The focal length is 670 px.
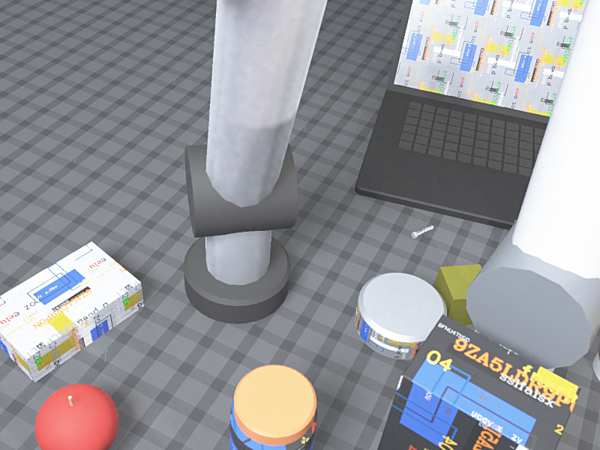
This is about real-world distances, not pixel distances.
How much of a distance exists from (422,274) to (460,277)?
0.06 m

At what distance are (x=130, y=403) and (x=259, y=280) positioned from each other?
0.529 feet

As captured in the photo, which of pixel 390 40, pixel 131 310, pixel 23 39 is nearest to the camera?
pixel 131 310

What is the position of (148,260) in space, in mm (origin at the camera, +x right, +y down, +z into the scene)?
(-157, 37, 696)

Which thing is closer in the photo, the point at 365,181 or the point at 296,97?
the point at 296,97

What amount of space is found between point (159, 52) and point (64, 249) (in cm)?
41.1

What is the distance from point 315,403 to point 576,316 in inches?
7.10

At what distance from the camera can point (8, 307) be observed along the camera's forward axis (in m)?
0.59

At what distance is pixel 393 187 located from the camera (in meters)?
0.79

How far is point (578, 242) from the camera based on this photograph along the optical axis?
41.6cm

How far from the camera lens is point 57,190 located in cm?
76.2

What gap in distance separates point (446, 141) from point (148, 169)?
379 millimetres

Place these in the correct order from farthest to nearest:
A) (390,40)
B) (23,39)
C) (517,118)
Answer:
(390,40), (23,39), (517,118)

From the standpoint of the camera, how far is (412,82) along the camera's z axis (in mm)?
939

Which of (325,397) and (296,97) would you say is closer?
(296,97)

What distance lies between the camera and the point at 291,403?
0.46 meters

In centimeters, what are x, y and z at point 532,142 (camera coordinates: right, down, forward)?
(30.5, -10.9, 88.2)

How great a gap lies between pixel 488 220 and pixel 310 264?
21.9 cm

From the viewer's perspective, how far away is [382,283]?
65.2cm

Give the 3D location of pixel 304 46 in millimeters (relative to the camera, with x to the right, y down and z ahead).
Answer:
(2, -103, 385)

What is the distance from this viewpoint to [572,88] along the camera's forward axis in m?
0.37

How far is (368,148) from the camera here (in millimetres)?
846

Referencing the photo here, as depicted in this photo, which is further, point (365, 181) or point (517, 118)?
point (517, 118)
